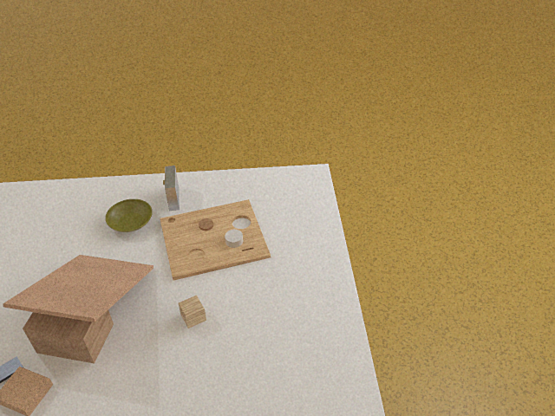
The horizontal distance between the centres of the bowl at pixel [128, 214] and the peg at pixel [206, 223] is 6.6 inches.
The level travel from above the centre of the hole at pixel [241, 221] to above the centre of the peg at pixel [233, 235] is 2.3 inches.
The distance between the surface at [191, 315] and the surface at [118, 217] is 13.5 inches.
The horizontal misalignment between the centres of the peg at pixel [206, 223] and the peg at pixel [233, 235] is 3.1 inches.
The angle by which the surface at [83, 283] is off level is 28 deg.
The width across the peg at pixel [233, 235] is 1.4 inches.
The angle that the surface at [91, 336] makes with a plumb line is 0 deg.
